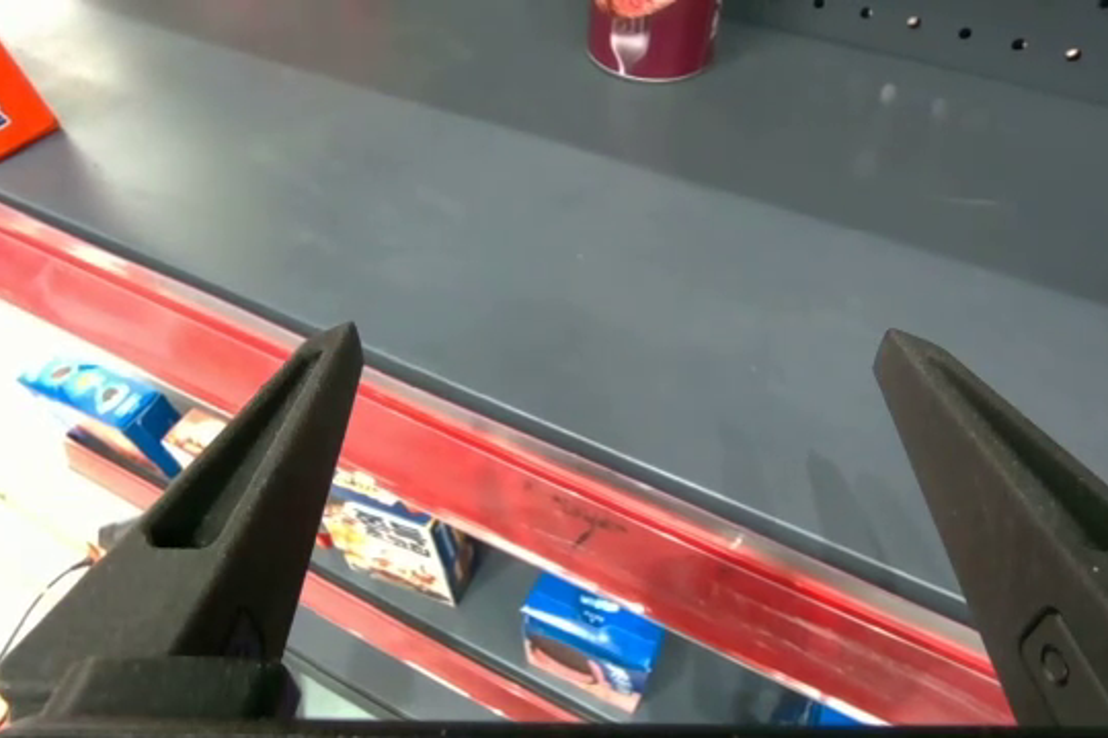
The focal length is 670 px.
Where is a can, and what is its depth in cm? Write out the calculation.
Location: (649, 33)
Opposite edges: (589, 41), (713, 41)
Apparent span = 713 - 589 = 124 px
True span ≈ 6.3 cm
Distance = focal length · true span / apparent span = 670 · 6.3 / 124 = 34.0 cm
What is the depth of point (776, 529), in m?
0.198
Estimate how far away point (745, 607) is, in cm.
20.5
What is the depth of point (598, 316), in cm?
24.5
